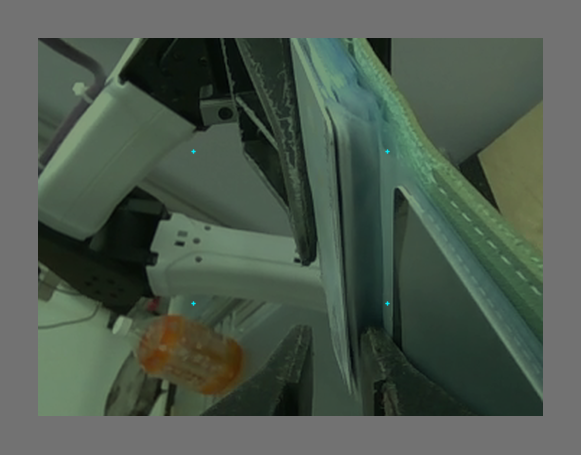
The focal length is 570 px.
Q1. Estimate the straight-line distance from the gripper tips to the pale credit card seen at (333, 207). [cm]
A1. 3.4

